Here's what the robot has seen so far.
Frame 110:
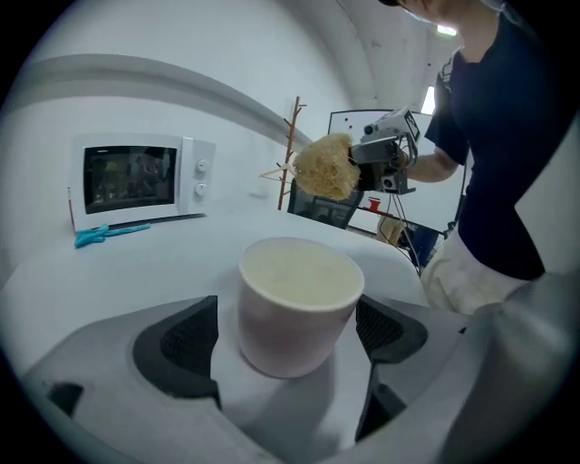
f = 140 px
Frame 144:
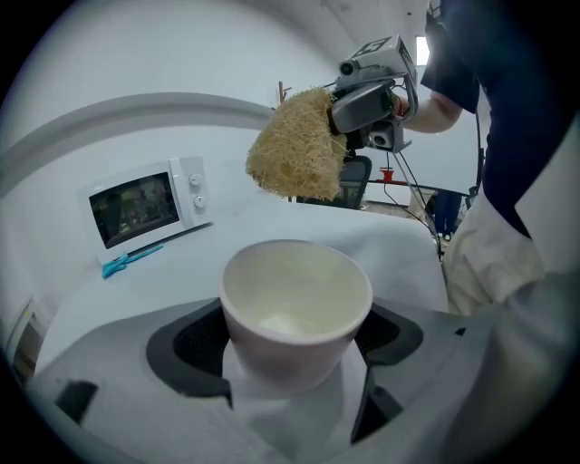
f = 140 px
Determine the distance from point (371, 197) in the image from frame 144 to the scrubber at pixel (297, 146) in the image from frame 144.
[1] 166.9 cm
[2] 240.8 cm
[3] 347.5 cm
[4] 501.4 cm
[3]
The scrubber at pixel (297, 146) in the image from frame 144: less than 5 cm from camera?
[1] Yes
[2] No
[2]
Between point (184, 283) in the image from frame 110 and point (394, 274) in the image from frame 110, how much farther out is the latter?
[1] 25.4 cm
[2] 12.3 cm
[2]
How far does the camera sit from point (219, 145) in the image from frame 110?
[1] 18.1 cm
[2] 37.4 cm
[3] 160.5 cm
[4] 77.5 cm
[4]
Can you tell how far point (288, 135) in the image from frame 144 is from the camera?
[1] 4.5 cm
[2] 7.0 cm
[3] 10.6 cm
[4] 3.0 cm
[2]
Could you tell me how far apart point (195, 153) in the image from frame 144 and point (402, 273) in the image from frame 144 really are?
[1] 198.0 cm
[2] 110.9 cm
[2]
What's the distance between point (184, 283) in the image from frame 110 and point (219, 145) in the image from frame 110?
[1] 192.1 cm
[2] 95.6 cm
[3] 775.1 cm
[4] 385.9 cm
[2]
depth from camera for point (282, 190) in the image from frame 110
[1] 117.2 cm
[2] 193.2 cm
[1]
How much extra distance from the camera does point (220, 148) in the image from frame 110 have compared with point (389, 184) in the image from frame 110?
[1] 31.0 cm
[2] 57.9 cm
[2]
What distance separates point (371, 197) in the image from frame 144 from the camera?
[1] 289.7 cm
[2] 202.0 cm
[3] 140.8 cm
[1]
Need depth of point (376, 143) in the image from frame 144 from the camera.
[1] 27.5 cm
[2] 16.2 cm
[2]
